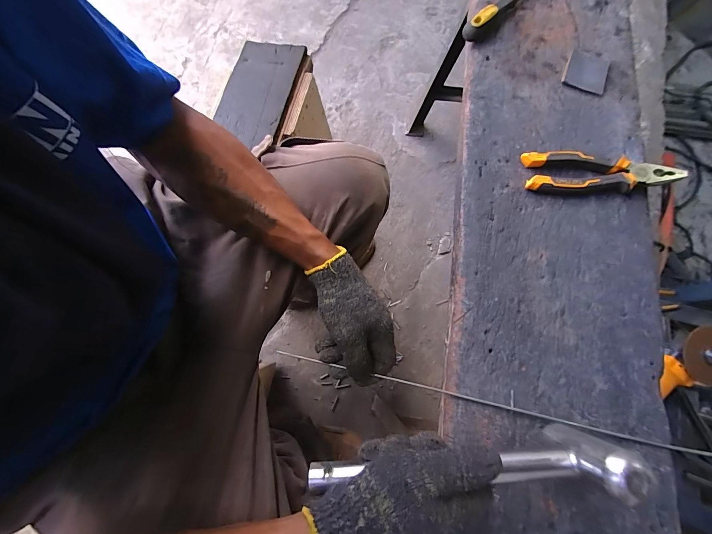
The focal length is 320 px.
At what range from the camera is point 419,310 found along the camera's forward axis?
79.5 centimetres

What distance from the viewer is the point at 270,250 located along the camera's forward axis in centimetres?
37.7

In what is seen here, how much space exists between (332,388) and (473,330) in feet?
1.531

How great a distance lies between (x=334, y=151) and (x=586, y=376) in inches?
15.34

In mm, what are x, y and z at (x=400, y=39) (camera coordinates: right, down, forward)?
(141, -725, 1019)

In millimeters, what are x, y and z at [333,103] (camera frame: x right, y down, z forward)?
(-67, -495, 964)

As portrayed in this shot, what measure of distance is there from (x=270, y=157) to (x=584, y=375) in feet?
1.457

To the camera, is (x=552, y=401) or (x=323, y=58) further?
(x=323, y=58)

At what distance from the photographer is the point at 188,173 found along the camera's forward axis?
302mm

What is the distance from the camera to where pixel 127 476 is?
295 millimetres

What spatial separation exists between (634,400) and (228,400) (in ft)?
1.506

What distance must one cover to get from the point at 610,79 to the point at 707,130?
47.59 inches

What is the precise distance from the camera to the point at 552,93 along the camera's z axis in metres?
0.471

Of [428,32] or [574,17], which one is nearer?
[574,17]

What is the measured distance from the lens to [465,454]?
258 mm

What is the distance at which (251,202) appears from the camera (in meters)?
0.320

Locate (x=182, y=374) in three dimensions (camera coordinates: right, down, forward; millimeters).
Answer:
(-194, 120, 358)

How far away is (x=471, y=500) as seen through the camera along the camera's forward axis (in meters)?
0.255

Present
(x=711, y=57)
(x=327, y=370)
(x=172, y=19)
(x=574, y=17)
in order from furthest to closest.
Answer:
(x=711, y=57) → (x=172, y=19) → (x=327, y=370) → (x=574, y=17)

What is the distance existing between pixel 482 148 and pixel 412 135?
1.674 feet

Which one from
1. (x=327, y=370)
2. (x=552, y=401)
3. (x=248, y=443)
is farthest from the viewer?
(x=327, y=370)

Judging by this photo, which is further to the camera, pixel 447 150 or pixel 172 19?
pixel 172 19

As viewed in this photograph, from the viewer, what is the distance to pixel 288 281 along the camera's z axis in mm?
378
